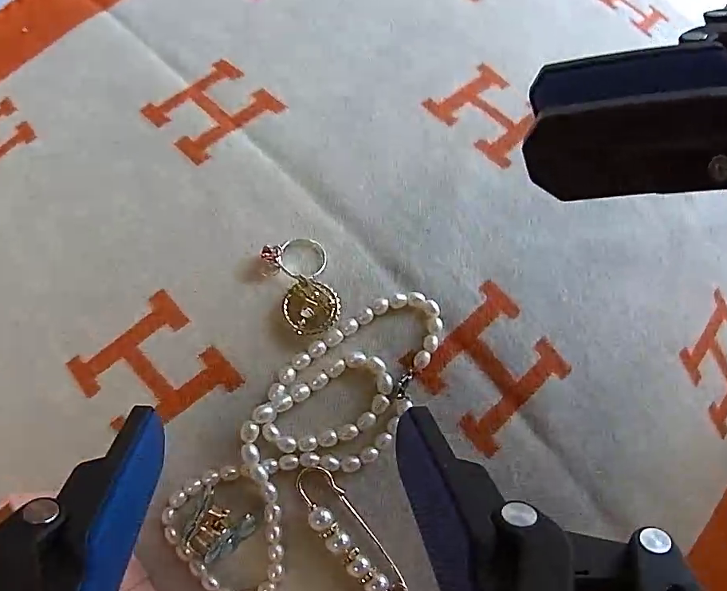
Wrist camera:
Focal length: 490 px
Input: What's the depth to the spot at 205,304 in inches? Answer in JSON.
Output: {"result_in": 6.3}
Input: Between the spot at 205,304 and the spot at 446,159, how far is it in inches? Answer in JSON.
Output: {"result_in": 4.2}
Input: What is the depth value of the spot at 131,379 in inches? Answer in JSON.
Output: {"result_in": 5.9}
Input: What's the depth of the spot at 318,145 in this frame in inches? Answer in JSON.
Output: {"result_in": 7.3}
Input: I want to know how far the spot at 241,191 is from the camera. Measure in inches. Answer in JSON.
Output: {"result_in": 6.9}
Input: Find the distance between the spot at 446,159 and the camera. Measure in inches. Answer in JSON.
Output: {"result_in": 7.4}
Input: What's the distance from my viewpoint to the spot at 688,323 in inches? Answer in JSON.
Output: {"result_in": 7.0}
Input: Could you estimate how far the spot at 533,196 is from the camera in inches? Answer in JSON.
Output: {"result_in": 7.4}
